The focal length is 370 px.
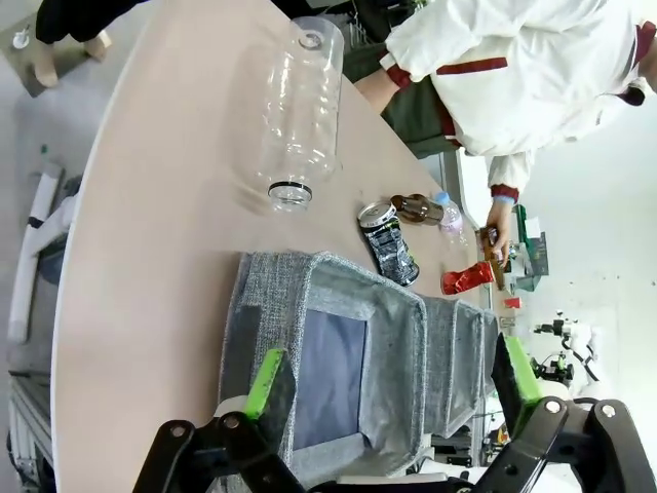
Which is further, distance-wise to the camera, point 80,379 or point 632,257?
point 632,257

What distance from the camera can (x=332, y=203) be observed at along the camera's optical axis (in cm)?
48.1

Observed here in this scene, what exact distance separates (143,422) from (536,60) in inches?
33.22

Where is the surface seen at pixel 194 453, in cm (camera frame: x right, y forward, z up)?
(-3.8, 8.9, -5.6)

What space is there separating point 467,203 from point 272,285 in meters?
1.089

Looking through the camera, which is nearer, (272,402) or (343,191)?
(272,402)

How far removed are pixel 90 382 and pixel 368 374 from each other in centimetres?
36.7

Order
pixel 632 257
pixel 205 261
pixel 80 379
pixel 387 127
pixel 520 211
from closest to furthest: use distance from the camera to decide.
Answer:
1. pixel 80 379
2. pixel 205 261
3. pixel 387 127
4. pixel 520 211
5. pixel 632 257

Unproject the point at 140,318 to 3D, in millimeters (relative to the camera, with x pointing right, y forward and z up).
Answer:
(-138, 246, -49)

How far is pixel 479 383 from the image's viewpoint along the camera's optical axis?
0.732 m

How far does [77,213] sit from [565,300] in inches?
151.54

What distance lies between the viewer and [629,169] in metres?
2.509

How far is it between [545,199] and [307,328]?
366.4 centimetres

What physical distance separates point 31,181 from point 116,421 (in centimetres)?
94.4

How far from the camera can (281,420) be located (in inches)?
4.54

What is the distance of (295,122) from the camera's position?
1.102 feet

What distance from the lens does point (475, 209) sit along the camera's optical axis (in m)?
1.347

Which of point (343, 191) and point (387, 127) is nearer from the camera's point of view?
point (343, 191)

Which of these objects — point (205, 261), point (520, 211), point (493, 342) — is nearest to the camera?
point (205, 261)

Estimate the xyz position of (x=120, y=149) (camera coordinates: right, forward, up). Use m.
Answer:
(-0.157, 0.243, 0.077)

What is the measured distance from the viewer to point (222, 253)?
0.320m

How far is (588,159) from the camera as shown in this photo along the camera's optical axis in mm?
2627

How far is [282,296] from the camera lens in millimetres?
286
